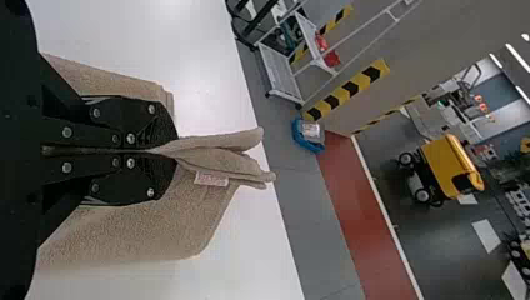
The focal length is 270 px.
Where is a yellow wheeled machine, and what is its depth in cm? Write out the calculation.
Position in the image: (444, 175)
Edges: (428, 143), (452, 199)
Span in pixels = √((452 − 428)² + (199 − 143)²) = 61 px
Physical span ≈ 74.9 cm
Distance = focal length × physical span / span in pixels = 270 × 74.9 / 61 = 331.5 cm
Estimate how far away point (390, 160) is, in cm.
359.8
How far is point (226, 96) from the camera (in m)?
0.501
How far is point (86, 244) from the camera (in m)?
0.237
